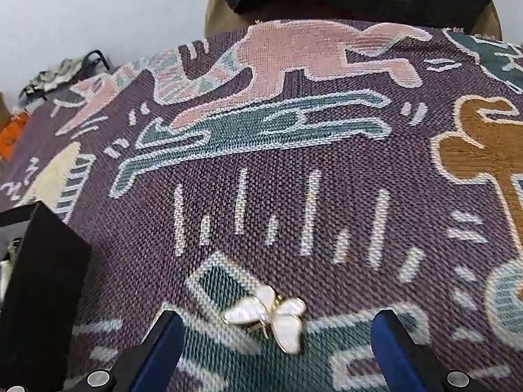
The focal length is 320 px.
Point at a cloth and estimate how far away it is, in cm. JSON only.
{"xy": [353, 167], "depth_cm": 20.0}
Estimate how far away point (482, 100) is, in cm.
21.7
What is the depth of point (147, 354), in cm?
8.7
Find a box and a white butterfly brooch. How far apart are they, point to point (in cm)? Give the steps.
Box: pixel (30, 342), depth ≈ 13.3 cm
White butterfly brooch: pixel (266, 310), depth ≈ 15.4 cm
Gap across the image ≈ 13.9 cm
Depth gap = 15.4 - 13.3 = 2.1 cm
Distance = sqrt(gap across the image^2 + depth gap^2) = sqrt(13.9^2 + 2.1^2) = 14.1 cm
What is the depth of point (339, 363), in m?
0.138
